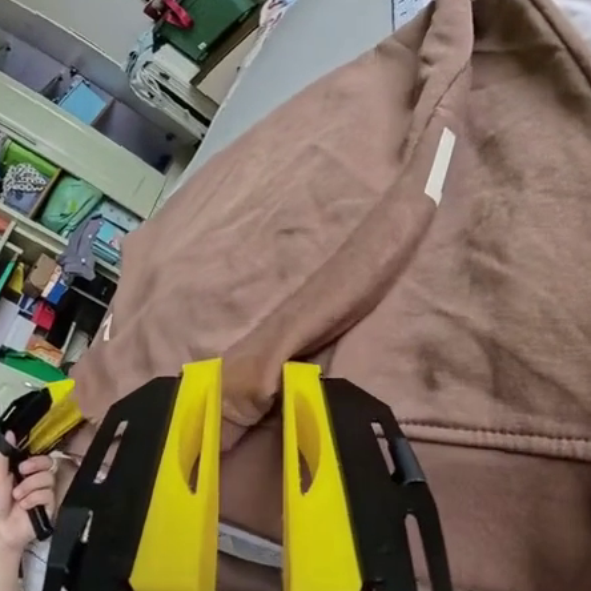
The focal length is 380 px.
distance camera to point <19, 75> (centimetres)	231
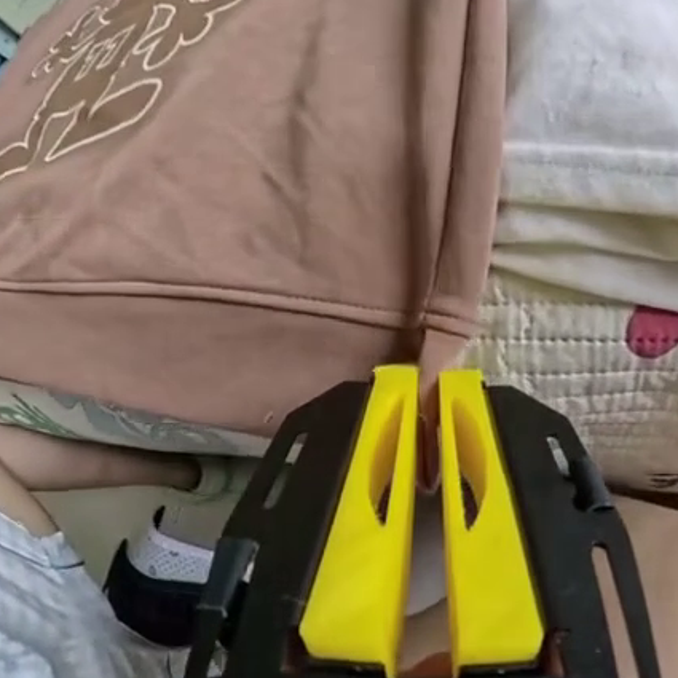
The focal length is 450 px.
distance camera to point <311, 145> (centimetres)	20
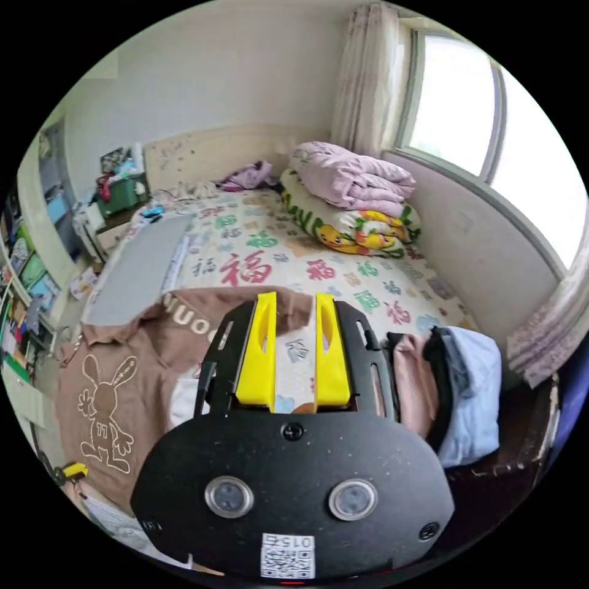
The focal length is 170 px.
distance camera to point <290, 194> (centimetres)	125
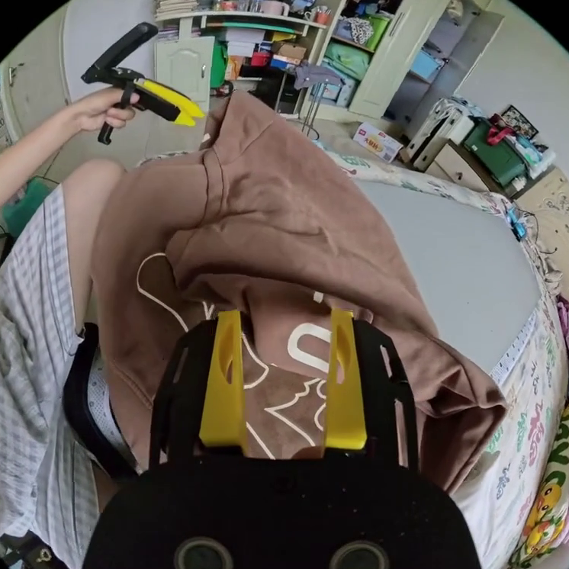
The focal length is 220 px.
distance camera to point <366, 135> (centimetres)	172
